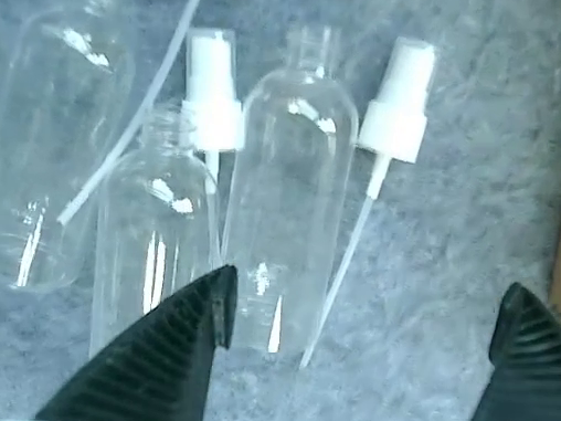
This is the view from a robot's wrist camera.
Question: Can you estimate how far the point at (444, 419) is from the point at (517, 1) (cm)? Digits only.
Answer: 17.8

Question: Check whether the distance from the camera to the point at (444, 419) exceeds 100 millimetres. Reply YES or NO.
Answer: YES

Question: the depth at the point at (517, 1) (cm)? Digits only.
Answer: 18.7

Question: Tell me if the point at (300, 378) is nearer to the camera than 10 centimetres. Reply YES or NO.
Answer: NO

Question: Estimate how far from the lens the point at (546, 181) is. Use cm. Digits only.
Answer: 20.4

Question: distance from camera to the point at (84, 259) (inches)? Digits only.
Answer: 8.1

